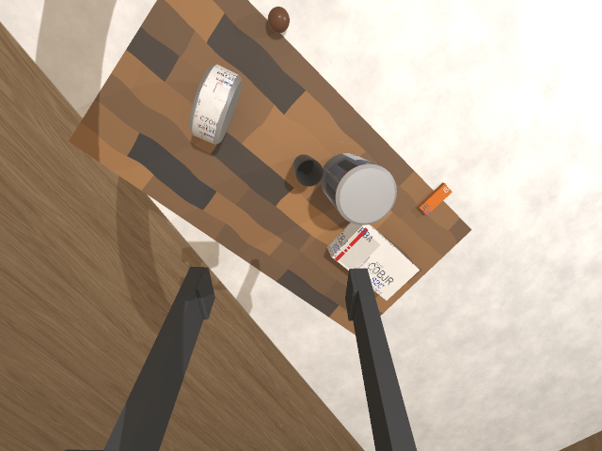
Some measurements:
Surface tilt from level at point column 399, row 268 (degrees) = 0
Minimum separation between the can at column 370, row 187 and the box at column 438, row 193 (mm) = 96
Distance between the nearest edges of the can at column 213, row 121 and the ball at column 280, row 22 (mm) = 70
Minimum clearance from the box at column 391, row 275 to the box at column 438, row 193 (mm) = 71
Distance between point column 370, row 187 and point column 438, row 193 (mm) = 185
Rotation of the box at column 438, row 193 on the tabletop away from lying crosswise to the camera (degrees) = 46
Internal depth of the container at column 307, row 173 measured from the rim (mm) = 59
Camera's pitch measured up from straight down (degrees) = 22
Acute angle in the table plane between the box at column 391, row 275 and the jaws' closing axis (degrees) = 41
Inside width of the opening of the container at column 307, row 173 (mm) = 32
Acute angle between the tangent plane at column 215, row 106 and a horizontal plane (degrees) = 1
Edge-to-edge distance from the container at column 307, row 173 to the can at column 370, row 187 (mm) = 10
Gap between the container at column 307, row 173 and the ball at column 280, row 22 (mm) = 149
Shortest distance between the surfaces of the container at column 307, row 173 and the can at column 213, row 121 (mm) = 98
